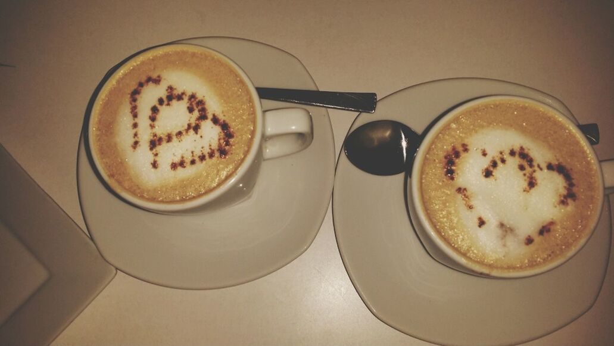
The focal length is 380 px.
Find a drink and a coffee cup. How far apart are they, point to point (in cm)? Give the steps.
Drink: pixel (510, 186), depth ≈ 18.3 cm
Coffee cup: pixel (185, 130), depth ≈ 19.9 cm
Gap across the image ≈ 16.3 cm
Depth gap = 19.9 - 18.3 = 1.6 cm
Distance = √(gap across the image² + depth gap²) = √(16.3² + 1.6²) = 16.4 cm
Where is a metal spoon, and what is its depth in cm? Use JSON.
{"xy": [399, 146], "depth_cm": 21.8}
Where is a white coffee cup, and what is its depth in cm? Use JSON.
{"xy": [243, 178], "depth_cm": 18.9}
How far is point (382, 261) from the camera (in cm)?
20.2
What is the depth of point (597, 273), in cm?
19.9
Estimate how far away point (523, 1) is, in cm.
26.1
